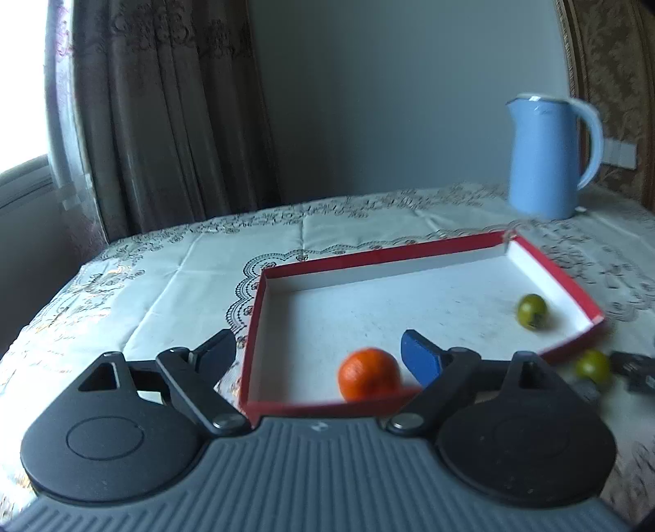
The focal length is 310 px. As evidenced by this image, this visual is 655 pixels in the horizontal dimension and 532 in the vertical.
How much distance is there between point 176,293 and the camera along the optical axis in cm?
38.4

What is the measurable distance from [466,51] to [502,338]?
1.120m

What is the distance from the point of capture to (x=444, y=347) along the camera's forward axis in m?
0.242

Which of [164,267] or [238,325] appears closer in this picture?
[238,325]

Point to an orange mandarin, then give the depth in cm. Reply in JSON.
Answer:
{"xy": [369, 373], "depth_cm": 18.9}

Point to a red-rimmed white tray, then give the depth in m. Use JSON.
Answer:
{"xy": [253, 326], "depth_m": 0.260}

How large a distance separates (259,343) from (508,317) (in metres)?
0.241

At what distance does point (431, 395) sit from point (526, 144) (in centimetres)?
57.0

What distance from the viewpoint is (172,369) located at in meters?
0.082

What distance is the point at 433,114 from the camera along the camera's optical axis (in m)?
1.015

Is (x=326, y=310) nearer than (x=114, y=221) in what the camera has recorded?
Yes

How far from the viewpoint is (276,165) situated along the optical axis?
1.313 meters

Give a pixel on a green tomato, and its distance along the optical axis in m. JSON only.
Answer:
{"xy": [530, 310], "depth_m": 0.224}

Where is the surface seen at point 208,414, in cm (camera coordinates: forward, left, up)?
(6.3, 2.6, -3.7)

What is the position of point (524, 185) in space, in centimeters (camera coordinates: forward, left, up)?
(47.0, -38.7, 14.2)

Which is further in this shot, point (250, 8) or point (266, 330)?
point (250, 8)

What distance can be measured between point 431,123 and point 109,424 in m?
1.232

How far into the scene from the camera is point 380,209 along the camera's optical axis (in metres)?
0.570

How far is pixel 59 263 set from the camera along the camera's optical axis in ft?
2.043

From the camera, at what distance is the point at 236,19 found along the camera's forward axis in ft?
3.182
